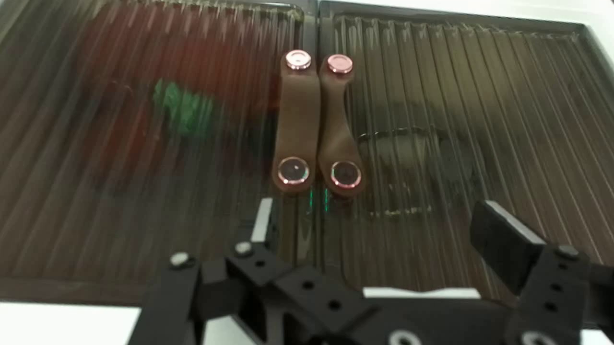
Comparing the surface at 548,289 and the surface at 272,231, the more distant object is the surface at 272,231.
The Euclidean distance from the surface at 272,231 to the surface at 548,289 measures 8.8 cm.
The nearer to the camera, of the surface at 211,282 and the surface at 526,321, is the surface at 526,321.
